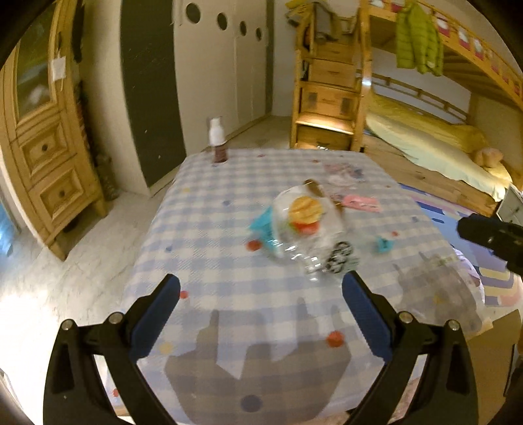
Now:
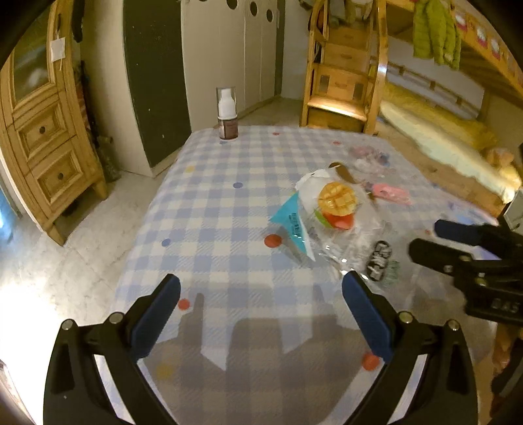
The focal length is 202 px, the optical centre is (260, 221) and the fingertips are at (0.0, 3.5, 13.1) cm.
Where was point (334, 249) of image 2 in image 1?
[300, 250]
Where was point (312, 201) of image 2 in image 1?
[284, 213]
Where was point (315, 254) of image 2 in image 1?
[286, 254]
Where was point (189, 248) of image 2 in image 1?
[187, 253]
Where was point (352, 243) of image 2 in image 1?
[316, 244]
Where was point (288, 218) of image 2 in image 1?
[264, 227]
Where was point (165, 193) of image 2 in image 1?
[166, 210]
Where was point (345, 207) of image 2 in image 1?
[312, 216]
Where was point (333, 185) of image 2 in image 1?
[302, 199]
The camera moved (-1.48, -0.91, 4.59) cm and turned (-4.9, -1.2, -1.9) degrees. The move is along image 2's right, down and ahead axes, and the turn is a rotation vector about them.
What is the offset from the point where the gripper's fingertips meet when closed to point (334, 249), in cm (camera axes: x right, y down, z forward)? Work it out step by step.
Match in image 1: (300, 250)
Lens distortion: too large to triangulate
Estimated depth ≈ 15.0 cm
Right of the camera ≈ 5.8 cm
Down from the camera ≈ 2.2 cm
Offset = (right, down, depth) − fingertips = (5.8, 2.2, 15.0) − (0.0, 3.5, 13.1) = (5.8, -1.3, 1.9) cm
Would the fingertips close on that exact spot? no
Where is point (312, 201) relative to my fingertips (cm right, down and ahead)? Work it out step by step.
Match in image 1: (284, 213)
Lens distortion: too large to triangulate
Estimated depth ≈ 17.1 cm
Right of the camera = (x − centre x) × depth / focal length = (312 − 260) × 17.1 / 202 = 4.4 cm
Down from the camera = (y − centre y) × depth / focal length = (201 − 221) × 17.1 / 202 = -1.7 cm
Offset = (right, down, depth) − fingertips = (4.4, -1.7, 17.1) − (0.0, 3.5, 13.1) = (4.4, -5.2, 4.0) cm
Would the fingertips close on that exact spot? no
